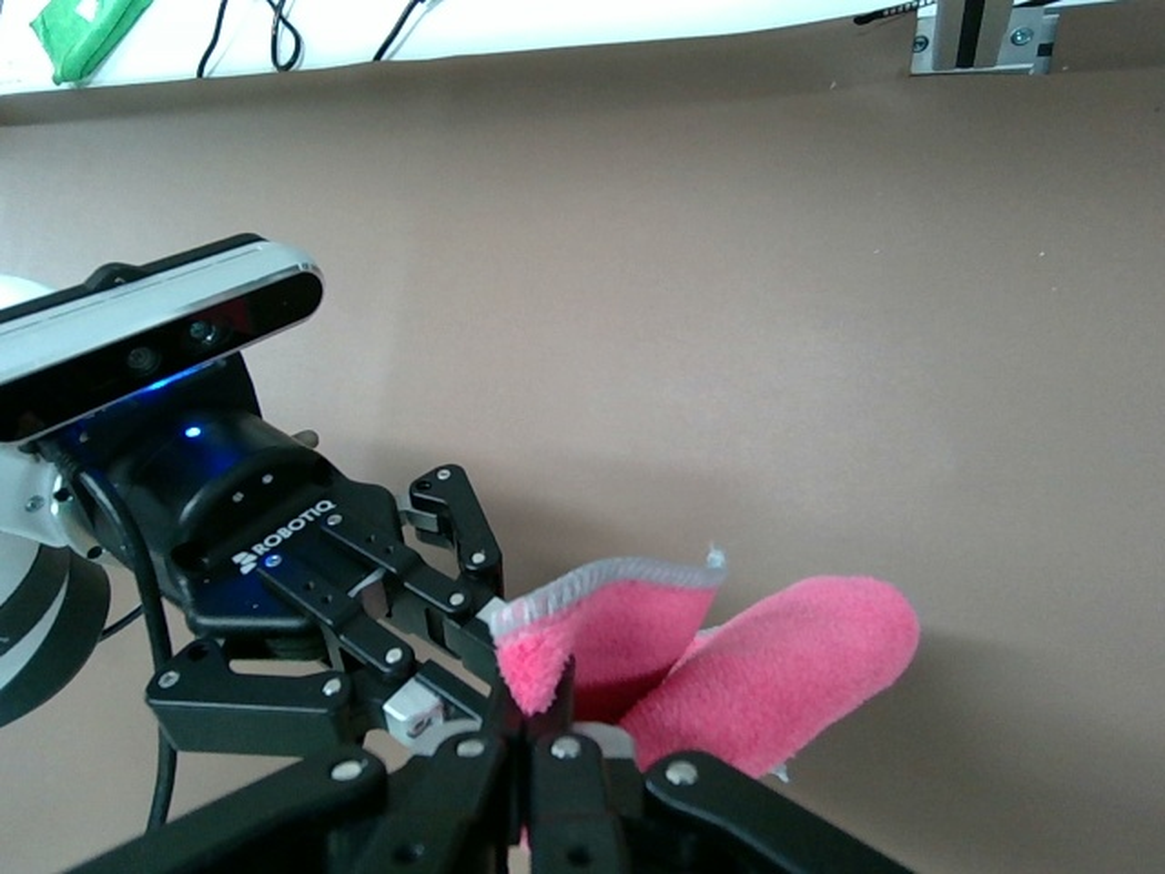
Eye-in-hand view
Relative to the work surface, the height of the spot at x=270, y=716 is 0.332 m.
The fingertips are 0.343 m off the work surface.
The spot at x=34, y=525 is 0.340 m above the work surface.
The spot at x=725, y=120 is 0.000 m above the work surface.
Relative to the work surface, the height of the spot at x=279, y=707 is 0.332 m.
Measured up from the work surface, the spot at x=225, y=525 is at 0.317 m.
